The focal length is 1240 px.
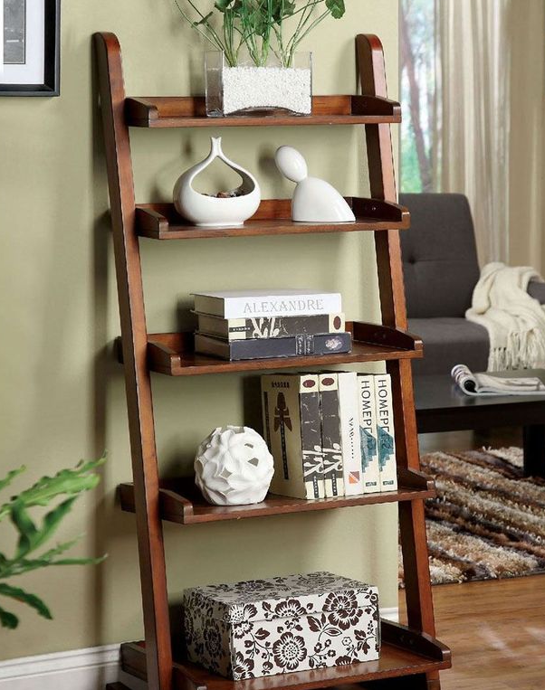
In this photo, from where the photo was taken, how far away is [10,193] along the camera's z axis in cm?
249

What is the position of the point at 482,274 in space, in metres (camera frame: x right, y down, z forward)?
(1.02, -0.34, 6.01)

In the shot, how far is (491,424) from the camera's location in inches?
161

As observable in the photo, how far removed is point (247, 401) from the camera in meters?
2.71

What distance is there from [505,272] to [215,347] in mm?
3655

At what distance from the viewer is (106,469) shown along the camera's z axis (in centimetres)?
263

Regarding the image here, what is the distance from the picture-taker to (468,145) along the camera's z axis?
7.53 meters

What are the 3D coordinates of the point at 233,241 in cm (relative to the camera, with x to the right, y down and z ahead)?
(-8, -22, 267)

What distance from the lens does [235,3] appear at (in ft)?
8.14

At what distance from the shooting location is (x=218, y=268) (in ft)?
8.76

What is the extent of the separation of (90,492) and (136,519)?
132 mm

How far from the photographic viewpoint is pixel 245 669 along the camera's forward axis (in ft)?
8.07

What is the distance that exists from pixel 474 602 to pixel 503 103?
190 inches

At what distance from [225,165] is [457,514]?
6.30ft

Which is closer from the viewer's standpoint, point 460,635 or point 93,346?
point 93,346

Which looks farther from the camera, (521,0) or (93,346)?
(521,0)

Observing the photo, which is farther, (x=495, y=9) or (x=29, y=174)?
(x=495, y=9)

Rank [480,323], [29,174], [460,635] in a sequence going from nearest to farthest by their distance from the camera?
[29,174], [460,635], [480,323]

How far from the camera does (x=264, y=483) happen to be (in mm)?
2478

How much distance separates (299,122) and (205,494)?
763 mm

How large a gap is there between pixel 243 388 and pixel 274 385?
11 cm

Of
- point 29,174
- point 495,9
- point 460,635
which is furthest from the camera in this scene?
point 495,9

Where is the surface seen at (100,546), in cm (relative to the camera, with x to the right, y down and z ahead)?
(-36, 43, 264)
